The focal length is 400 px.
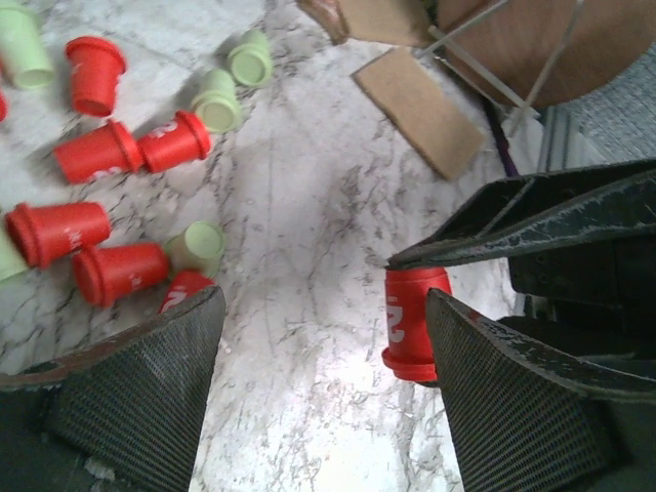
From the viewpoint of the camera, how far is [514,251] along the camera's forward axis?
0.152 meters

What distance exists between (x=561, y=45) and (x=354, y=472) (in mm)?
480

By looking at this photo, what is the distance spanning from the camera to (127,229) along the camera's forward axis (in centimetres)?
25.9

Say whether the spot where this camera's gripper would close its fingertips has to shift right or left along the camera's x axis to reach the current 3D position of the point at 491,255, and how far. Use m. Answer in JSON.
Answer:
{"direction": "right", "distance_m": 0.069}

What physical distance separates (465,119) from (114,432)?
482mm

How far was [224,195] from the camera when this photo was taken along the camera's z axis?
0.986 feet

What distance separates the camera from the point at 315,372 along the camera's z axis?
28.4 cm

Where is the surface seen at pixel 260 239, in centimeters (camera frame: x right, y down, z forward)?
(-5.0, -0.6, 30.1)

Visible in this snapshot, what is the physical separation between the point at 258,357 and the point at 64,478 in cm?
20.5

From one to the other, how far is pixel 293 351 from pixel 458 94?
39.3 cm

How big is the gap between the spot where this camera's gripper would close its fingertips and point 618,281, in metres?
0.131

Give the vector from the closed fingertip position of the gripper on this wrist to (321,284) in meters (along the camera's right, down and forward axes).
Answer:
(0.001, 0.011, 0.162)

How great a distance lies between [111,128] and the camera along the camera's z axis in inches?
9.57

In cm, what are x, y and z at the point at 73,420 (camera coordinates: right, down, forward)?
(-4.2, 2.8, 6.5)

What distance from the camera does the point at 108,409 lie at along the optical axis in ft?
0.245

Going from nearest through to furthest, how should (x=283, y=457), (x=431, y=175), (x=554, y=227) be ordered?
(x=554, y=227) < (x=283, y=457) < (x=431, y=175)

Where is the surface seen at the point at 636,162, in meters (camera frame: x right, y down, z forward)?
(0.117, -0.032, 0.150)

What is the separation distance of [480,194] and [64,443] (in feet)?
0.611

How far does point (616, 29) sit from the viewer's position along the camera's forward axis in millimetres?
436

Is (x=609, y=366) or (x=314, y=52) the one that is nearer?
(x=609, y=366)

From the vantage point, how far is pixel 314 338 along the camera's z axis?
0.293m

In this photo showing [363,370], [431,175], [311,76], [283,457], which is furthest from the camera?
[431,175]

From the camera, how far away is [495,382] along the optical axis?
0.083 metres

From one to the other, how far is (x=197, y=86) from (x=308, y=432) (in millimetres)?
276

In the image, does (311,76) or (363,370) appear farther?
(311,76)

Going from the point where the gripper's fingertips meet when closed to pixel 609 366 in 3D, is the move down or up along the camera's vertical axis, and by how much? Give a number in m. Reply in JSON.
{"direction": "down", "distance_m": 0.027}
